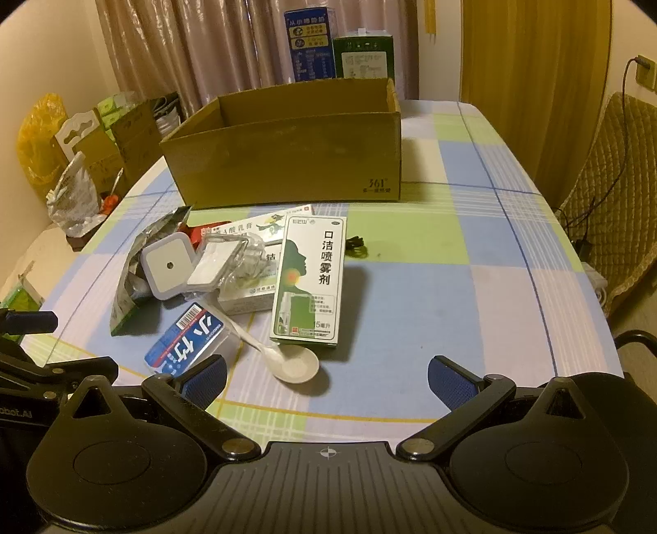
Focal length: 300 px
Question: Which is closer to where the photo was taken from, pixel column 272, row 241 or pixel column 311, row 316?
Answer: Pixel column 311, row 316.

Question: How far into the scene is pixel column 194, row 412, counting from the camera?
Answer: 69mm.

Question: I need to know if pixel column 244, row 37 is closer than 800mm to the camera.
Answer: No.

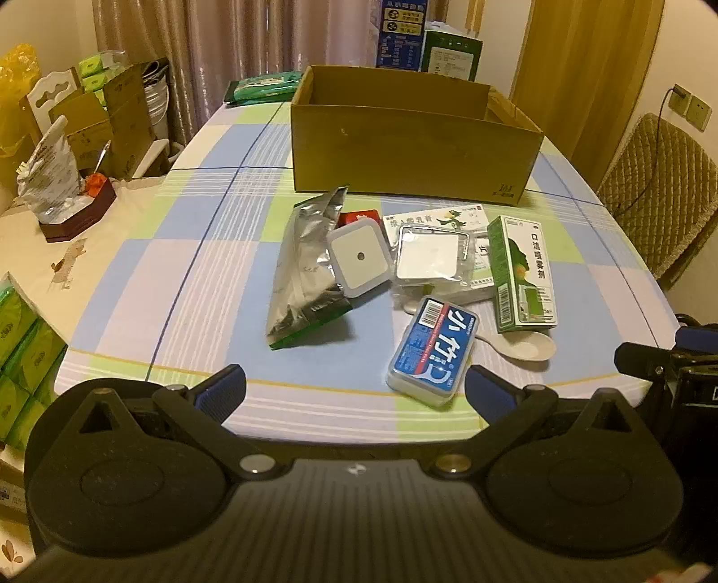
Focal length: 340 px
Question: Which is closer to where the photo was taken from, pixel column 374, row 360 or pixel column 561, row 120?
Answer: Pixel column 374, row 360.

Question: How far into the scene is pixel column 621, row 315, counting from the camera?
Answer: 340mm.

Question: I need to know if pixel column 135, row 81 is closer than 2000mm to the camera.
Answer: Yes.

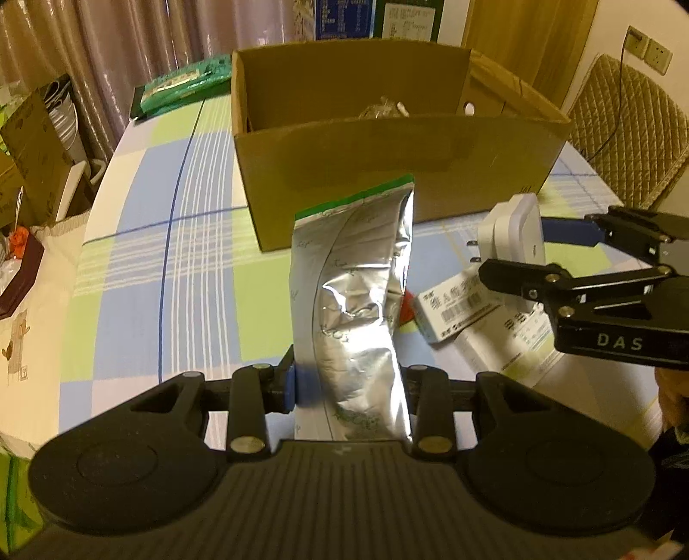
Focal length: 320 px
Question: Which is closer to where the photo was taken from, pixel column 493, row 251 or pixel column 401, row 73?
Answer: Pixel column 493, row 251.

Question: How far into the scene is pixel column 596, row 396, counting from the camera?
Answer: 218mm.

Question: I need to know if pixel column 552, row 107 is closer than 500mm to the camera.
Answer: Yes.

